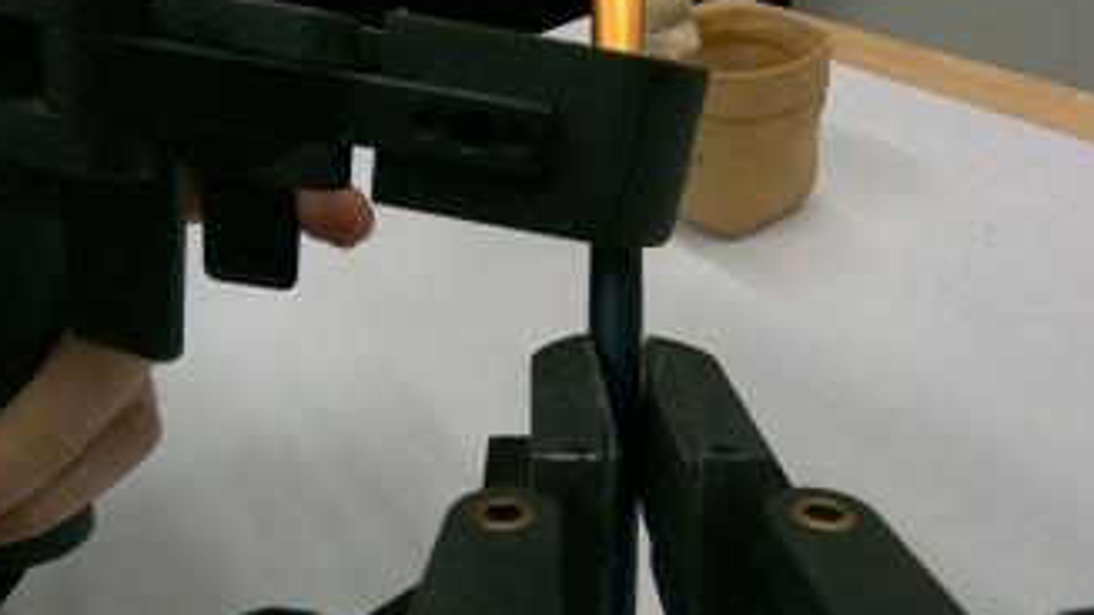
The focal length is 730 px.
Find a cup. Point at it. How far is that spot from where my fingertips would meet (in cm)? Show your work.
Where the fingertips would meet: pixel (611, 396), depth ≈ 11.2 cm
Cup: pixel (764, 51), depth ≈ 32.6 cm
Ahead = object depth - fingertip depth = 32.6 - 11.2 = 21.4 cm
Right of the fingertips ≈ 8.6 cm
Down from the fingertips ≈ -14.3 cm
Straight-line distance = √(ahead² + right² + down²) = √(21.4² + 8.6² + (-14.3)²) = 27.1 cm
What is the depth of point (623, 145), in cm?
7.3
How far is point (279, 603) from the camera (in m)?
0.220
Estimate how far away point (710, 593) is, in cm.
7.7
